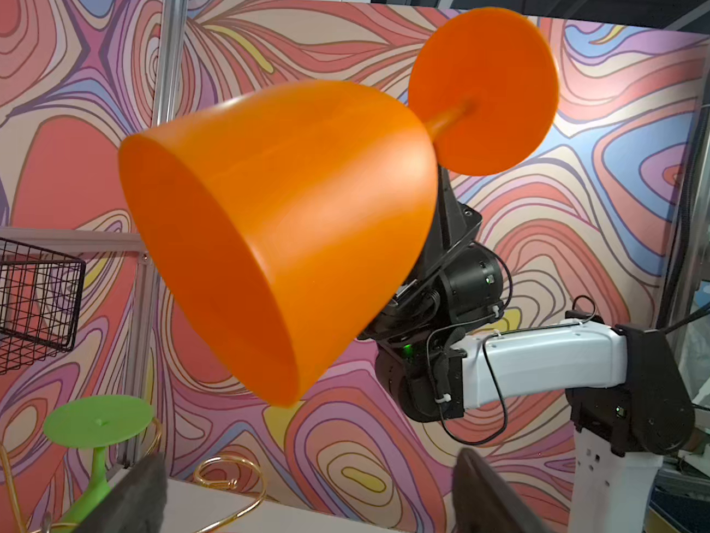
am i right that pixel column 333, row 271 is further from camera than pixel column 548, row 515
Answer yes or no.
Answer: No.
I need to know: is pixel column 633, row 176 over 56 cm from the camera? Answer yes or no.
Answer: Yes.
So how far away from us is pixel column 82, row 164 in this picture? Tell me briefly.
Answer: 53.6 cm, roughly.
